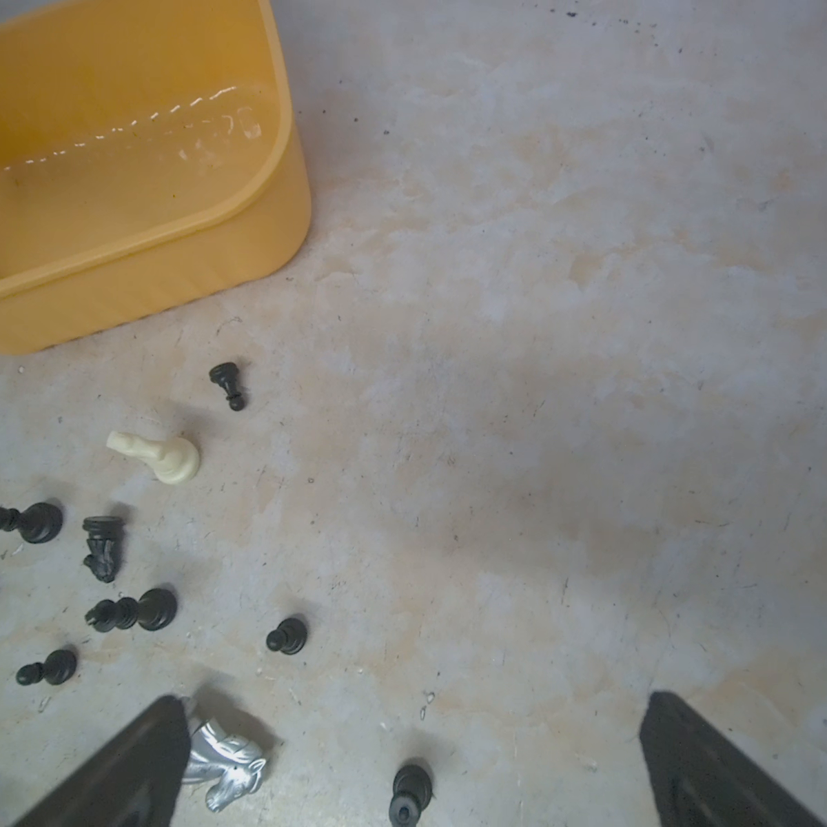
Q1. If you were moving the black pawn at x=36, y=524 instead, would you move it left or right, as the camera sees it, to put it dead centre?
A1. right

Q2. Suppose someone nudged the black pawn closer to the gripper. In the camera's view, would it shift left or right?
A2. right

